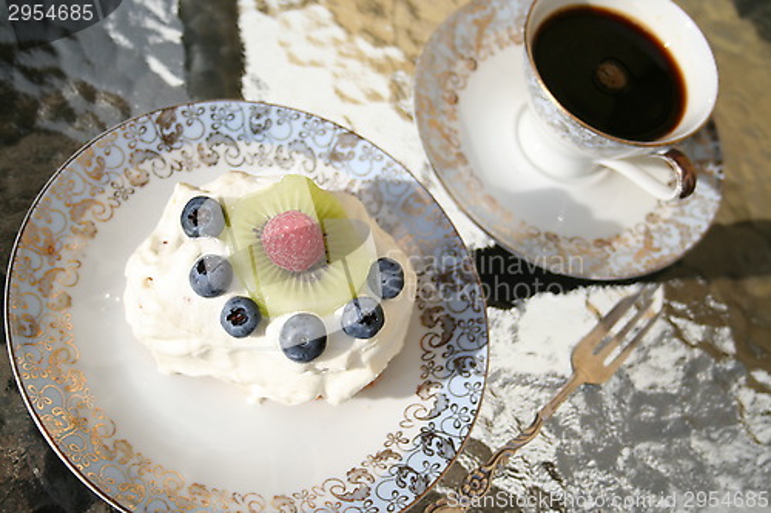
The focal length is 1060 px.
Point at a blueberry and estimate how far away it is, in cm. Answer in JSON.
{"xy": [303, 338], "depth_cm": 36.0}
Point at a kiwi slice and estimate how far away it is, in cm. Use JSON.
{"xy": [315, 278], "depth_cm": 37.1}
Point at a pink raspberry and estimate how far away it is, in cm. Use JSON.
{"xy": [293, 241], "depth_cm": 35.8}
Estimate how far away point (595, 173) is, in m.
0.460
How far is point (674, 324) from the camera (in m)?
0.471
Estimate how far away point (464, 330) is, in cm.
41.3
